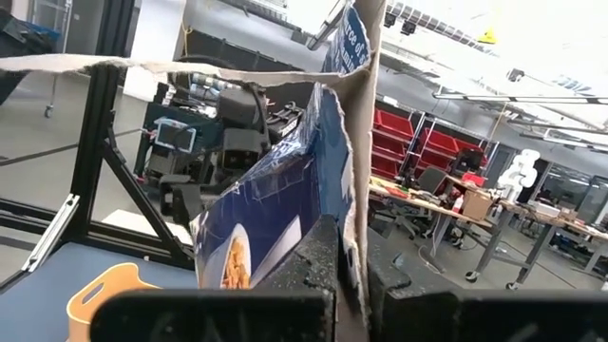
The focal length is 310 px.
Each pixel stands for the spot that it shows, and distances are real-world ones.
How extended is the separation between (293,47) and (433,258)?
380.6 centimetres

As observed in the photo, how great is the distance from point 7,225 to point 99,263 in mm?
215

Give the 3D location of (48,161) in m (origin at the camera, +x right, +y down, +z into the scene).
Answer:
(-2.438, -0.100, 2.890)

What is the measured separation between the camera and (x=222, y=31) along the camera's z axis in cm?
487.4

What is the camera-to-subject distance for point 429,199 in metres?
3.763

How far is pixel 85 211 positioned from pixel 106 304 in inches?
29.67

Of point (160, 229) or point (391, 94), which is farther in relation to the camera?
point (391, 94)

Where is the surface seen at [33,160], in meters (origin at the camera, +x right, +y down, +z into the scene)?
(-2.512, -0.106, 2.810)

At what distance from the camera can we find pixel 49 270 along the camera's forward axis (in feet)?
1.845

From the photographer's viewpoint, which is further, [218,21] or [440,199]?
[218,21]

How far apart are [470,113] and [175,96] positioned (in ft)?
16.010

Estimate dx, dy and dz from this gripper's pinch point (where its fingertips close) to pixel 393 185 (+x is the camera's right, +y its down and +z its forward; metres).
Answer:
(1.122, 0.162, 3.769)

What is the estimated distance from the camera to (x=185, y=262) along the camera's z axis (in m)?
0.694

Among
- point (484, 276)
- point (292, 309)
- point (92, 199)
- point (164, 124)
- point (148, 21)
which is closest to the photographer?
point (292, 309)

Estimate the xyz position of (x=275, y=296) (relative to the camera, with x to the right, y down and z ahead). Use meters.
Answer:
(-0.003, 0.014, 0.034)

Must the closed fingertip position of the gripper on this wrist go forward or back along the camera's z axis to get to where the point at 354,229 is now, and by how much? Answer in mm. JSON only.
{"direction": "back", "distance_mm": 23}

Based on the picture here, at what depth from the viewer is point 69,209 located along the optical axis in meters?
0.613

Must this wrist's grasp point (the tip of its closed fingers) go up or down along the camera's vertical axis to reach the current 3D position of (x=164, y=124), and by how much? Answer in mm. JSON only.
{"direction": "up", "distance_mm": 425}

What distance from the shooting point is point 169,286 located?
0.647 m

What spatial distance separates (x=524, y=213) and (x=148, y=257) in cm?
399.5

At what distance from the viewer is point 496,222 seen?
3.676 meters

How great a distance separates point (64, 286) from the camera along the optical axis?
538 millimetres

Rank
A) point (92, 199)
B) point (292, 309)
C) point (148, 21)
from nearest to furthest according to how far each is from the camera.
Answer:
point (292, 309) < point (92, 199) < point (148, 21)

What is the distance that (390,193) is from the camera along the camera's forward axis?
11.132 feet

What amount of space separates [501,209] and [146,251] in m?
4.043

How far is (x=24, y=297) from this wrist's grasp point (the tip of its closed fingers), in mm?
629

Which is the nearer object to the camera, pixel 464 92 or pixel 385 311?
pixel 385 311
